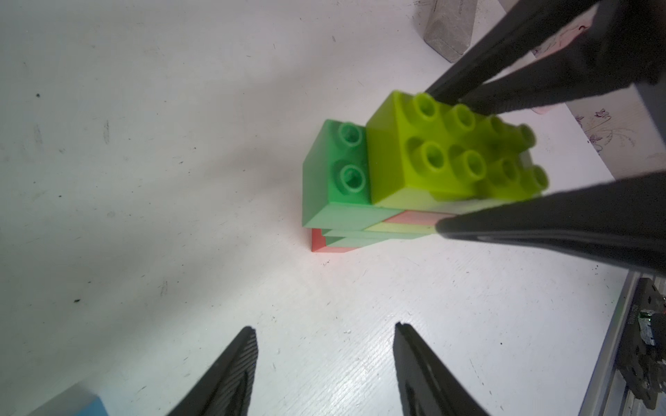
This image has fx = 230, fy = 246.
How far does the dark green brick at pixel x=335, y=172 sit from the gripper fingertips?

~6.2 centimetres.

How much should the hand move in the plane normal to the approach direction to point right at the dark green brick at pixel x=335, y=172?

Right 0.2 centimetres / up 6.0 centimetres.

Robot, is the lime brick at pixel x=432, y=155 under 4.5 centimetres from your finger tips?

No.

